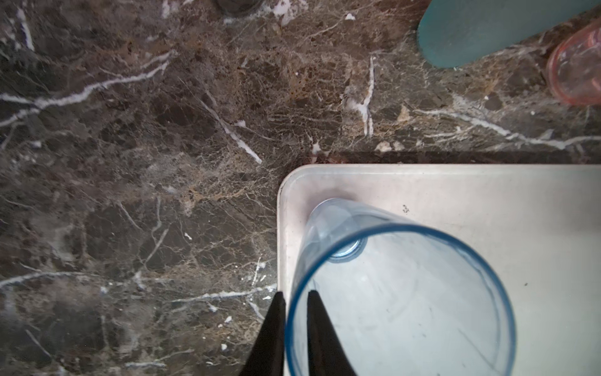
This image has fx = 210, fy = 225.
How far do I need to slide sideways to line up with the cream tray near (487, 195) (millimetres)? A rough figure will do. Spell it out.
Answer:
one hundred ninety-three millimetres right
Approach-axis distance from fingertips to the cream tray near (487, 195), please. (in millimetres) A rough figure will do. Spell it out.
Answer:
one hundred sixteen millimetres
